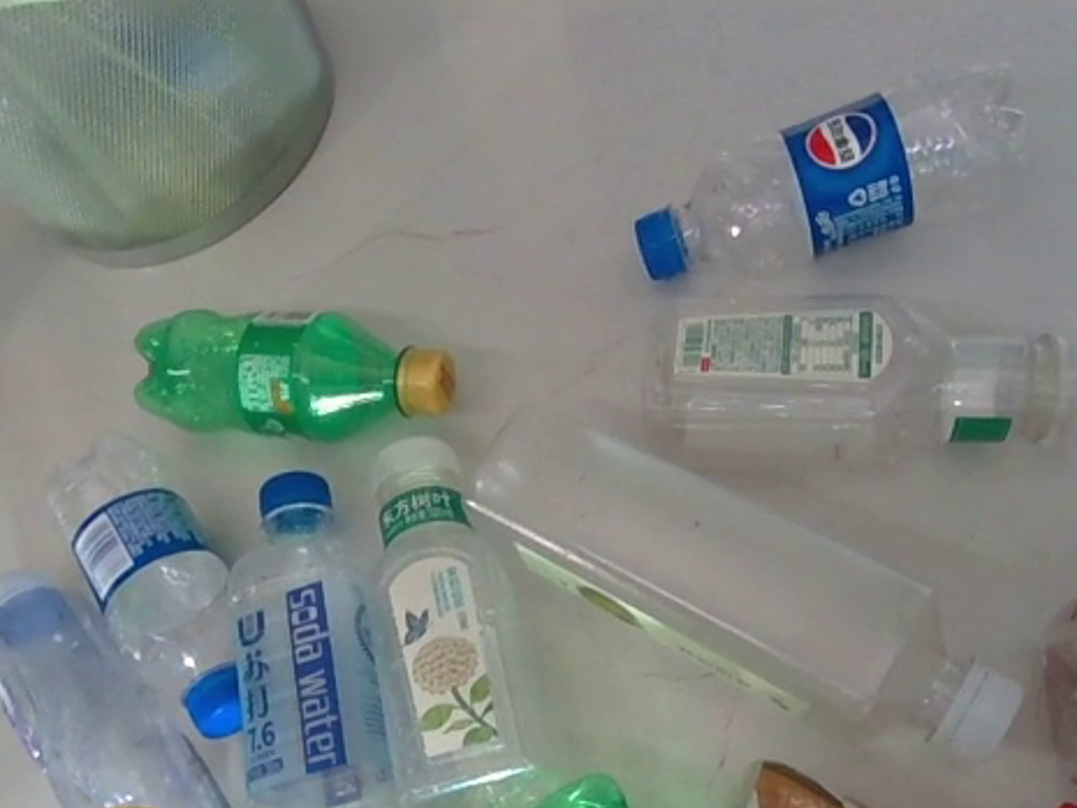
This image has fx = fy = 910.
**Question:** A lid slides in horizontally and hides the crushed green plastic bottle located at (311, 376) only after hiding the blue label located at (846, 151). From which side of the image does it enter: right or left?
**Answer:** Right.

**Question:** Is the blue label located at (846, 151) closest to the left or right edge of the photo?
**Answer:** Right.

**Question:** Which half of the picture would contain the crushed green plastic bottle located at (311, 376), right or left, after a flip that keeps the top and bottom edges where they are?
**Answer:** Right.

